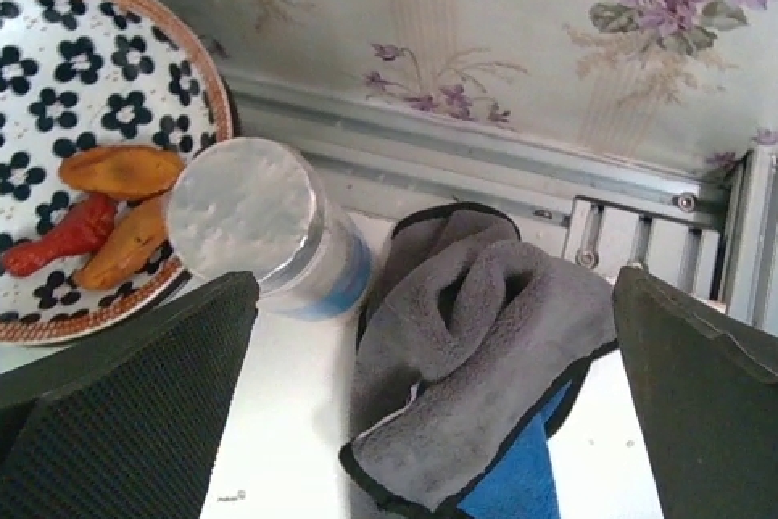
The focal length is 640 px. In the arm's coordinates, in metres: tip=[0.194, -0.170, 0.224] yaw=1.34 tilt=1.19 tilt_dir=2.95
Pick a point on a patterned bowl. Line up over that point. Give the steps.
Patterned bowl: at (45, 65)
Spot straight below the gripper: (453, 347)
Offset right in the picture ≈ -0.237 m
Offset up in the picture ≈ 0.163 m
Picture right, in the arm's axes = (cos(yaw), sin(yaw)) = (cos(1.34), sin(1.34)) = (0.229, 0.973)
Picture up, in the arm's axes = (-sin(yaw), cos(yaw)) = (-0.973, 0.229)
Move = offset right · picture right + offset up · picture up = -0.237 · (0.229, 0.973) + 0.163 · (-0.973, 0.229) = (-0.213, -0.193) m
Target = tip + move = (0.194, -0.170) + (-0.213, -0.193) = (-0.019, -0.363) m
Distance to move = √((-0.213)² + (-0.193)²) = 0.287 m
Already lined up (within 0.02 m)? 0.287 ≥ 0.02, so no
